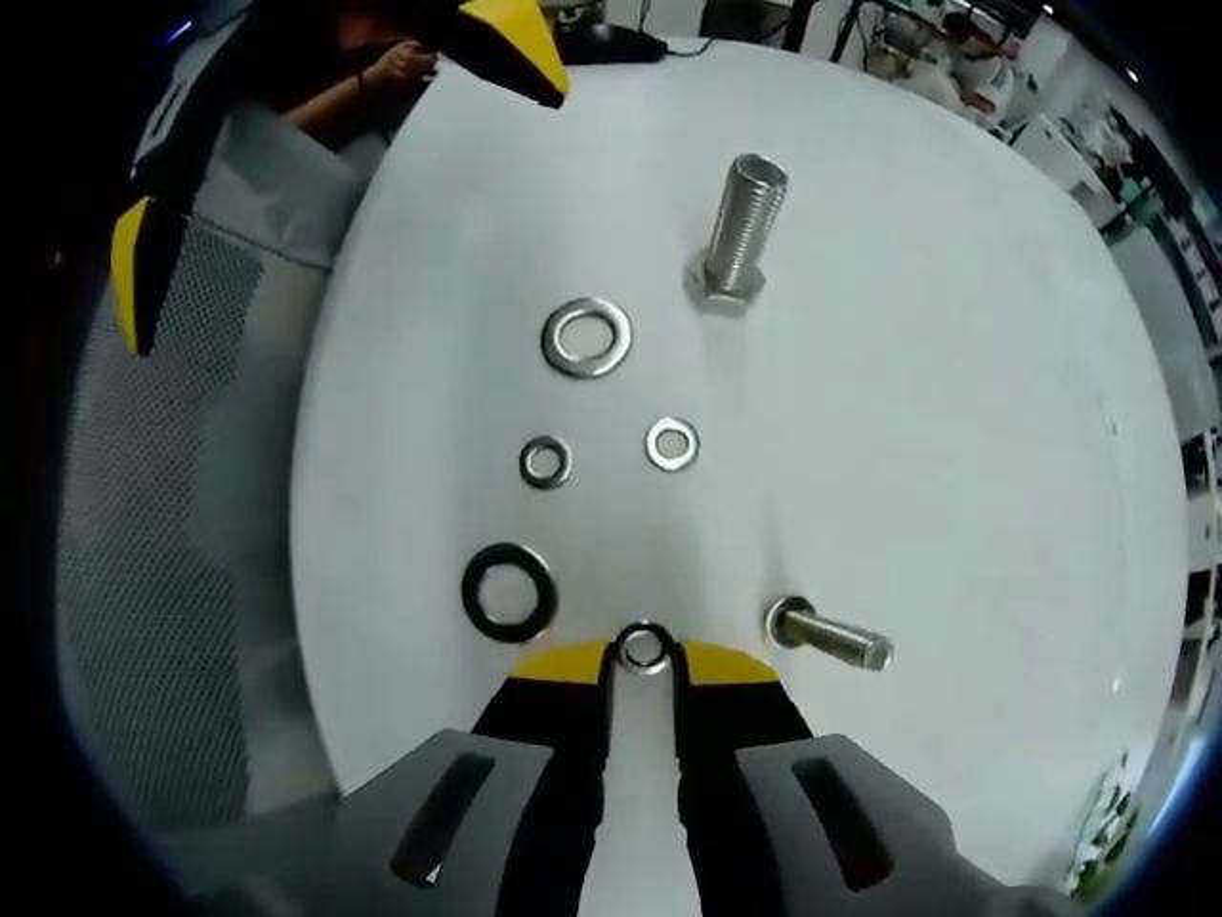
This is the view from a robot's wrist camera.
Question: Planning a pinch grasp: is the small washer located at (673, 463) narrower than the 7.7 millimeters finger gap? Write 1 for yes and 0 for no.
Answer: 0

